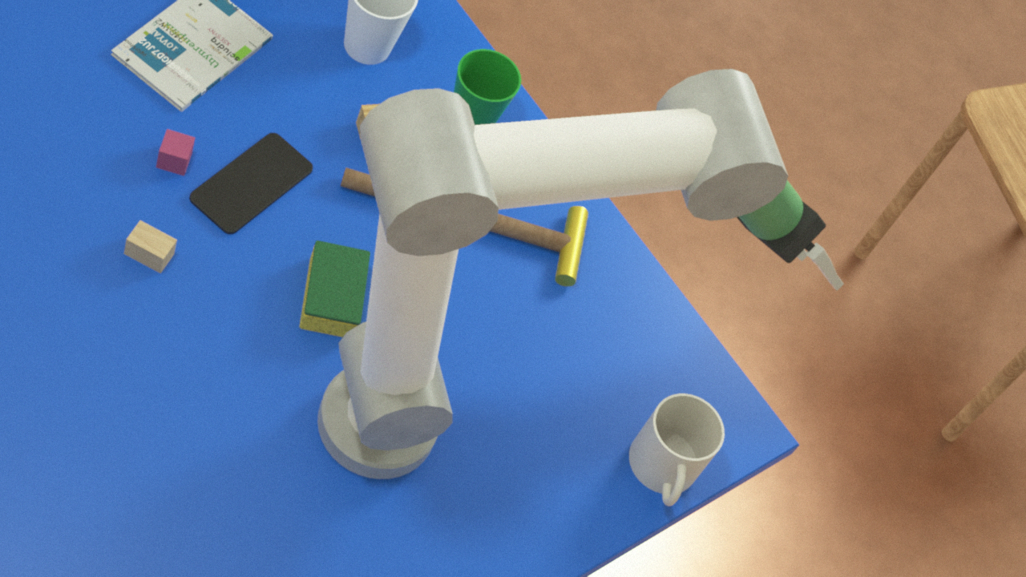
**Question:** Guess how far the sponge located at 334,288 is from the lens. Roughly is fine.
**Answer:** 2.3 m.

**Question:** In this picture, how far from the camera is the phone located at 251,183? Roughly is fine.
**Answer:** 2.4 m.

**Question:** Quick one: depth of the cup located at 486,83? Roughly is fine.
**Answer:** 2.5 m.

